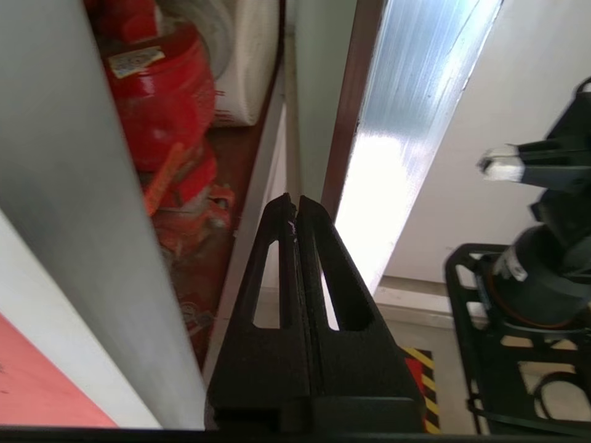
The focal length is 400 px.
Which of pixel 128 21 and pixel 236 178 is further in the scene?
pixel 236 178

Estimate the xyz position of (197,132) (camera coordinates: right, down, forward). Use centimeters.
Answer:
(-8.1, -7.3, 32.2)

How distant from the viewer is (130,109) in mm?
281

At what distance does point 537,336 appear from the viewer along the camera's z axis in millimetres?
439

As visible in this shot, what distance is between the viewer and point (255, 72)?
1.888 ft

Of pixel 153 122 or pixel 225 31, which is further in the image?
pixel 225 31

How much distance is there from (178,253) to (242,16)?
28.9 cm

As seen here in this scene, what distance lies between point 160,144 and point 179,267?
0.151 metres

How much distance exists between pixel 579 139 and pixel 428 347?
126.4cm

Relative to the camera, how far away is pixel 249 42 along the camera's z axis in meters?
0.524

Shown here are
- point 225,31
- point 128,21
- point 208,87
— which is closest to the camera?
point 128,21

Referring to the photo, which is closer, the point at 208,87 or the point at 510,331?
the point at 208,87

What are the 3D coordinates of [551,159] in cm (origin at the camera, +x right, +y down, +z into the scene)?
(17.7, -4.4, 29.5)

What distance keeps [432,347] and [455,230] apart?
46.6 centimetres

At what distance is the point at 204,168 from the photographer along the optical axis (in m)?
0.378

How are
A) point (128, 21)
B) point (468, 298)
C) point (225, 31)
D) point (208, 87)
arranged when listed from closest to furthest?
point (128, 21)
point (208, 87)
point (225, 31)
point (468, 298)

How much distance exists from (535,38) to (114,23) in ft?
2.836

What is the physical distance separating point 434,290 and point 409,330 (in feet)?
0.591

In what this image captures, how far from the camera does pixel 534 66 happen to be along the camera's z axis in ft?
2.897

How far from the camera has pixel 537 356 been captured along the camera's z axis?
437 millimetres

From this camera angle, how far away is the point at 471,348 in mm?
439

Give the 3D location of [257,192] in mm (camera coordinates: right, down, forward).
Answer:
(-47, -35, 487)

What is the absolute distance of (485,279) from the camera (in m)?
0.461
